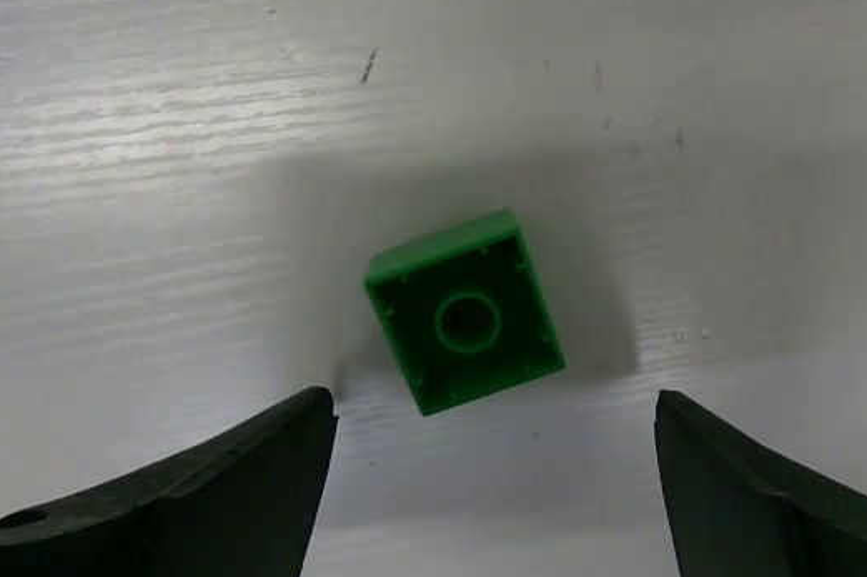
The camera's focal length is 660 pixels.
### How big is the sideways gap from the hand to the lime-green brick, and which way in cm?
0.6 cm to the left

